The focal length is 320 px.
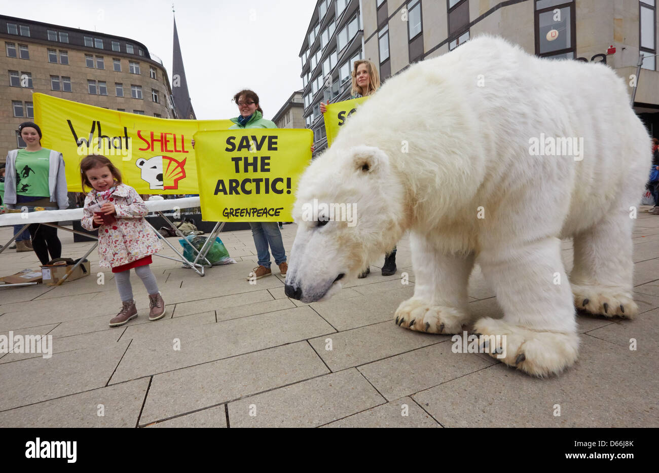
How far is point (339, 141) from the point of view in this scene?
1788 millimetres

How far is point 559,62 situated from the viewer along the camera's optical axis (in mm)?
2275

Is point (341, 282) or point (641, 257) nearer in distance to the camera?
point (341, 282)

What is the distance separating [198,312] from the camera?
119 inches

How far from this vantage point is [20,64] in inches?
1352

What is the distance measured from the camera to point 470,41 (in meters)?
2.00

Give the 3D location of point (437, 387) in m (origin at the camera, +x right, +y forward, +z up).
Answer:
(0.55, 1.65, -0.77)

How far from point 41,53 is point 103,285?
154ft

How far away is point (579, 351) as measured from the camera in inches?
74.5

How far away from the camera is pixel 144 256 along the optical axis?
2850mm

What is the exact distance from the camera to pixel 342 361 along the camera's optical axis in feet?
6.45

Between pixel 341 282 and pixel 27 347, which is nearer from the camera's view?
pixel 341 282

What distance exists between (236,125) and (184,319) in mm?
2979

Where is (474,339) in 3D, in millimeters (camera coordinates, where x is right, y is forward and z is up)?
(903, 1999, -643)

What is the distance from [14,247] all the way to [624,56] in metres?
20.7

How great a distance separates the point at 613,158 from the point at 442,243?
1330 millimetres

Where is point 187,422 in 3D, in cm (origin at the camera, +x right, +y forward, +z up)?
(-65, 147, -85)

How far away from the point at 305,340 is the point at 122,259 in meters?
1.79

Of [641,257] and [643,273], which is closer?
[643,273]

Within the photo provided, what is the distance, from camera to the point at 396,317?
243cm

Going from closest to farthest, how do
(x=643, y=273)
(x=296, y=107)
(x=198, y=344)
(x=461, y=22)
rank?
1. (x=198, y=344)
2. (x=643, y=273)
3. (x=461, y=22)
4. (x=296, y=107)

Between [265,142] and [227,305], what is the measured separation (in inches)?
92.2
